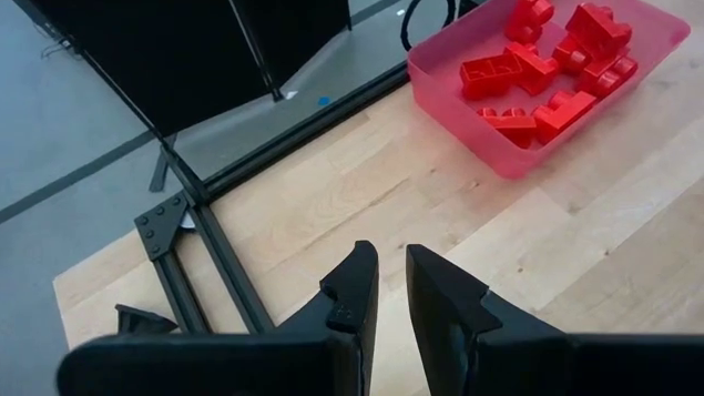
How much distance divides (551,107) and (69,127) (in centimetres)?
244.8

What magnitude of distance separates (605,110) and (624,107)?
0.079 feet

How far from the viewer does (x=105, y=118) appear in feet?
6.597

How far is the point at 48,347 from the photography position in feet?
4.744

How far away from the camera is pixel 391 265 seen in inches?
14.76

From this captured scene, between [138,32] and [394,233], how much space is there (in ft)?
4.654

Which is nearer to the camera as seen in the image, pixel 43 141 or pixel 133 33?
pixel 133 33

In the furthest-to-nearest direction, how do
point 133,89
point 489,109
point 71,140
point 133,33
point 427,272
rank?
point 71,140 → point 133,89 → point 133,33 → point 489,109 → point 427,272

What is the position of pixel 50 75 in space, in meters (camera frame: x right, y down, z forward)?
(-1.882, -0.761, 2.240)

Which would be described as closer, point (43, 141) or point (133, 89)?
point (133, 89)

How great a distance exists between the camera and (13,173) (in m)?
1.914

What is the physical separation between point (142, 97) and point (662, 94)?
1.755 meters

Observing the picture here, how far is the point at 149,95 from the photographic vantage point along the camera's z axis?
5.195ft

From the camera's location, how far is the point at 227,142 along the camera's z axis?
180.4 cm

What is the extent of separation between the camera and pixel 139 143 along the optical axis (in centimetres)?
189.5

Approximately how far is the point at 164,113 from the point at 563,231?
178.0 centimetres

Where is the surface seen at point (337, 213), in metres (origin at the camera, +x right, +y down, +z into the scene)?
(-0.016, 0.018, 0.411)

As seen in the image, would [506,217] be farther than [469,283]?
Yes

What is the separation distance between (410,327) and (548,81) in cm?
33.4

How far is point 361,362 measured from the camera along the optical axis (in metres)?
0.066

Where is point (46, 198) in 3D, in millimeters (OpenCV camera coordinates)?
(-1552, 1, 1813)

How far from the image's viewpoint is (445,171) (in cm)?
41.6

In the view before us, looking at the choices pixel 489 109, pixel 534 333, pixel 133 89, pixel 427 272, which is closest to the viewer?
pixel 534 333
